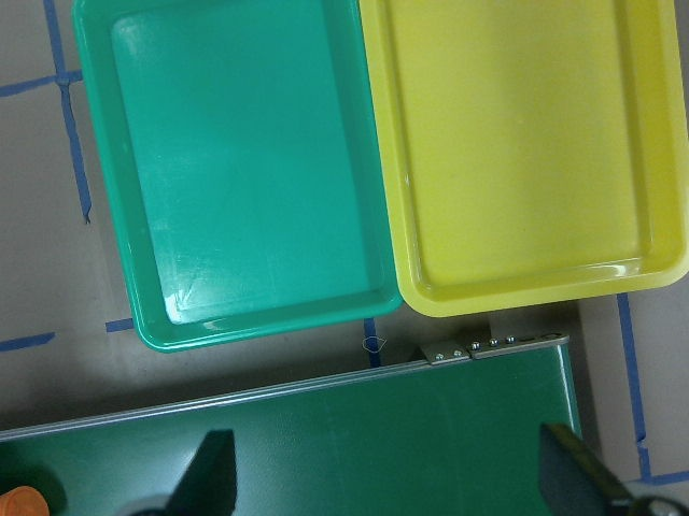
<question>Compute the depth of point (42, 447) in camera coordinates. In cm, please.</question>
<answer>41.0 centimeters.</answer>
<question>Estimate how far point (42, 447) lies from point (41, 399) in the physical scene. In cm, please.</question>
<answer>8.7 centimeters.</answer>
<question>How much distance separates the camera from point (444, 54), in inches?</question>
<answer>17.8 inches.</answer>
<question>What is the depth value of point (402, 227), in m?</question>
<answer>0.435 meters.</answer>
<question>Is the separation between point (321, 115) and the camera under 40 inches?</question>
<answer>Yes.</answer>
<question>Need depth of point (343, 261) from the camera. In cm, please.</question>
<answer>46.5 centimeters.</answer>
